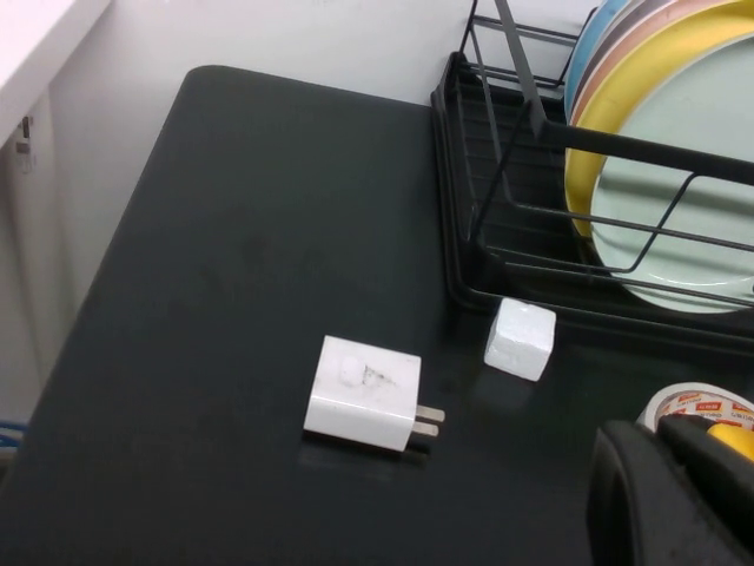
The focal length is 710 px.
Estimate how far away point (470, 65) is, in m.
0.690
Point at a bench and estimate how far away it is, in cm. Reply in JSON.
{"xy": [237, 294], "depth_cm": 44.1}
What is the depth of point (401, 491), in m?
0.356
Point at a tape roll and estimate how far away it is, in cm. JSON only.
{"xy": [695, 408], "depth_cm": 42.4}
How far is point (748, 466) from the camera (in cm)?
9.3
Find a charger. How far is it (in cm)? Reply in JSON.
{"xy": [363, 393], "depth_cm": 36.1}
